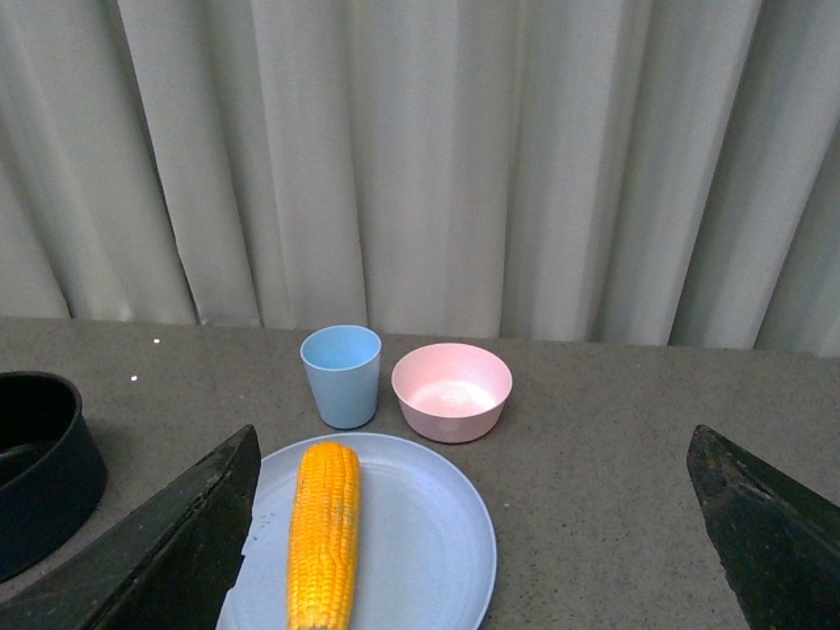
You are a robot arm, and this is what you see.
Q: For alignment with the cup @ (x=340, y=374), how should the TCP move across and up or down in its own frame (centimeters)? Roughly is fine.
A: 8 cm to the left, then 21 cm down.
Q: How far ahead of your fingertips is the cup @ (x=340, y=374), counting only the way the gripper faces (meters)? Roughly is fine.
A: Approx. 0.31 m.
